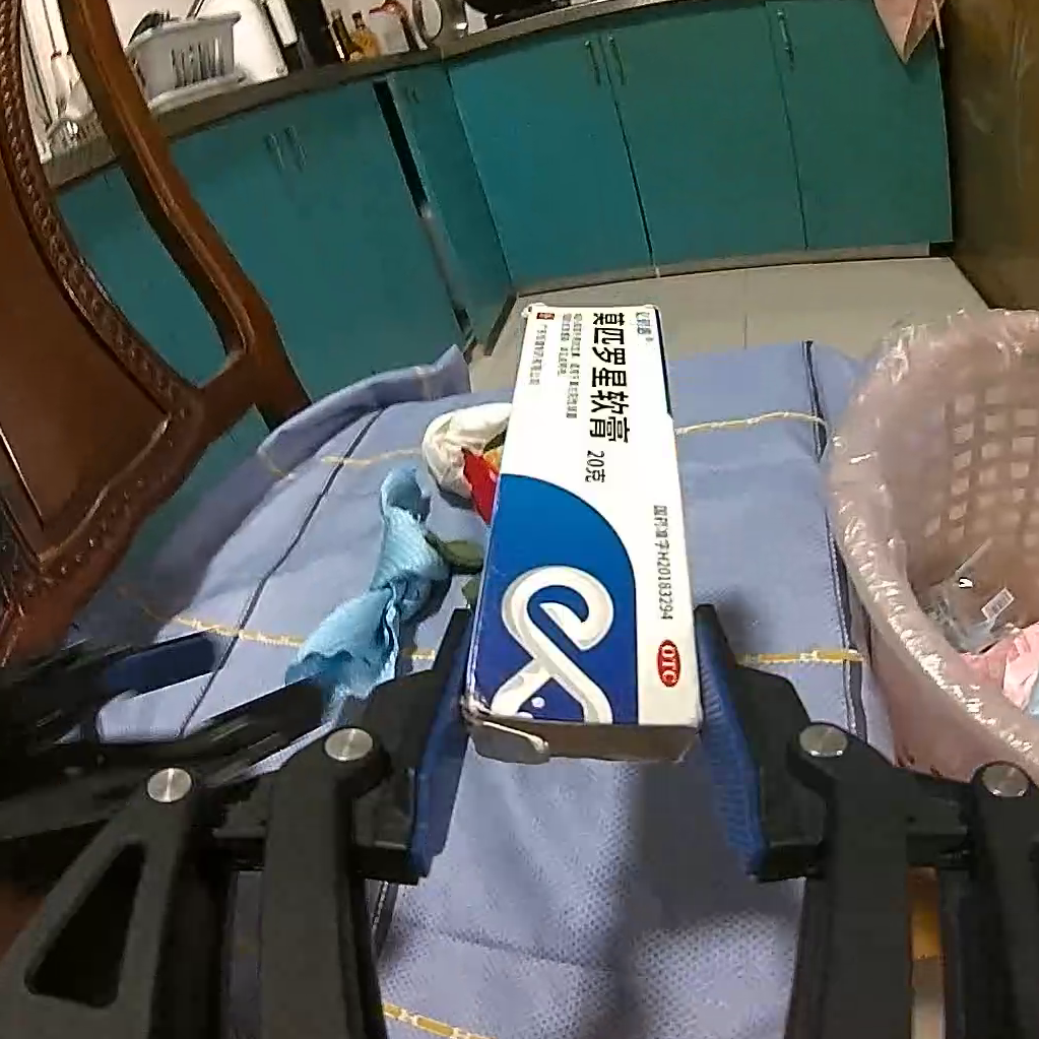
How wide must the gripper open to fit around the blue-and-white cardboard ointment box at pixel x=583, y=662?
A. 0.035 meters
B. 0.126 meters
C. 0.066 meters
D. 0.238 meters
A
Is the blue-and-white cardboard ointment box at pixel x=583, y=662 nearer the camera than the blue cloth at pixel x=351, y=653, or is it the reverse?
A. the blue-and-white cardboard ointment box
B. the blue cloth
A
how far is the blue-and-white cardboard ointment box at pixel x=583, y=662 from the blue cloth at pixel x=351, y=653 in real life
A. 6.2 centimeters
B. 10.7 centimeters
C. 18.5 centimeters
C
